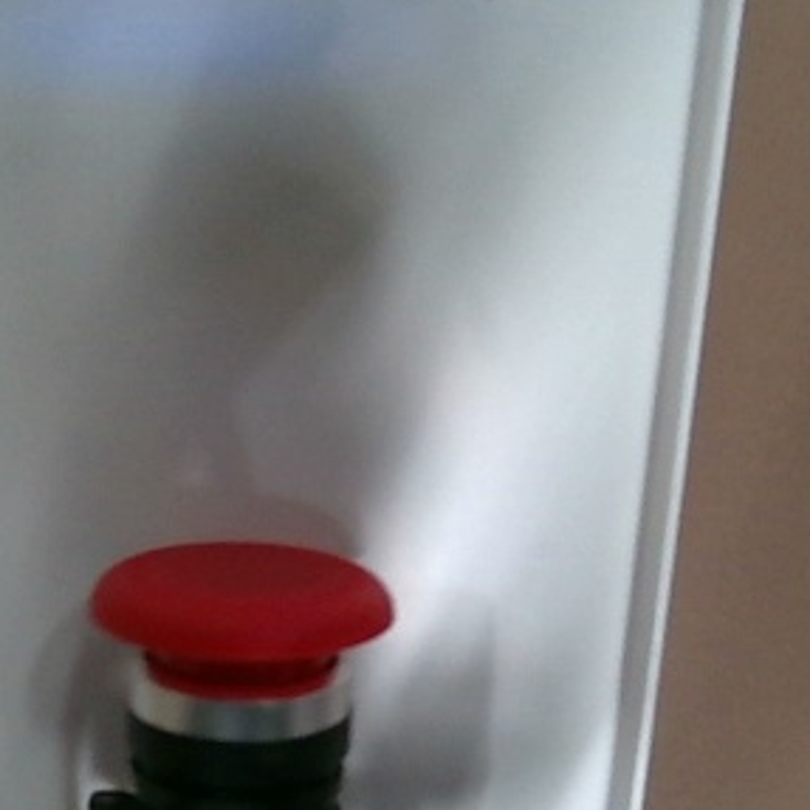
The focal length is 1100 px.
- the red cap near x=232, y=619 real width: 1.4 in
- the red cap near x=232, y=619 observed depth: 5.1 in
